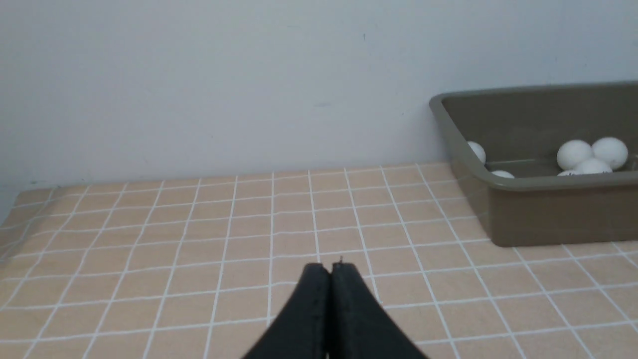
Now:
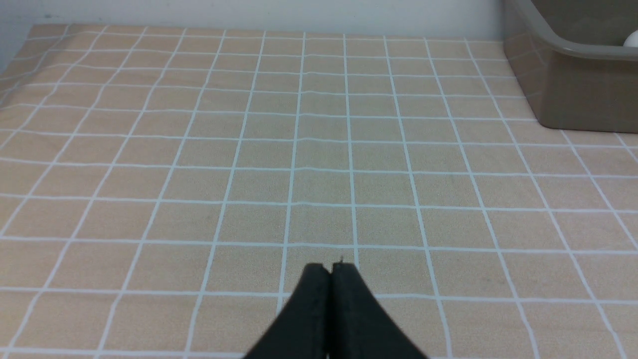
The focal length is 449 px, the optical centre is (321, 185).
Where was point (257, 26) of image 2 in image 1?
[229, 171]
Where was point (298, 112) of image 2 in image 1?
[271, 255]
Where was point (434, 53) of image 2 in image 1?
[391, 180]
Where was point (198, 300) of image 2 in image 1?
out of view
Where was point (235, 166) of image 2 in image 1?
[213, 322]
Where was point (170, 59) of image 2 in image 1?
[149, 213]
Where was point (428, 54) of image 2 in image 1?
[386, 182]
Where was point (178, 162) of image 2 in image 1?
[158, 324]
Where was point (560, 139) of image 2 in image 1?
[514, 256]
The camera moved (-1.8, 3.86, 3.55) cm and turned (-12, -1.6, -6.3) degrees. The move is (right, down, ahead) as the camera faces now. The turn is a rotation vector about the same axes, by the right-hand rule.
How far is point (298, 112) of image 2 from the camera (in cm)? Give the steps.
In image 1: (271, 255)
Lens distortion: small
With the camera's turn undone = (271, 255) rotated by (12, 1.6, 6.3) degrees = (282, 155)
Shift in y = 155 − 112 = 43 px
Pixels from centre = 155 − 185 = -30 px
Depth = (focal length × move down − pixels from centre × move ahead) / shift = (449 × 3.86 − (-30) × 3.55) / 43 = (1733.14 − (-106.5)) / 43 = 1839.64 / 43 = 42.8 cm
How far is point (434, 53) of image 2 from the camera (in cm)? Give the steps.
In image 1: (391, 180)
Lens distortion: small
With the camera's turn undone = (391, 180) rotated by (12, 1.6, 6.3) degrees = (411, 93)
Shift in y = 93 − 53 = 40 px
Pixels from centre = 93 − 185 = -92 px
Depth = (focal length × move down − pixels from centre × move ahead) / shift = (449 × 3.86 − (-92) × 3.55) / 40 = (1733.14 − (-326.6)) / 40 = 2059.74 / 40 = 51.5 cm
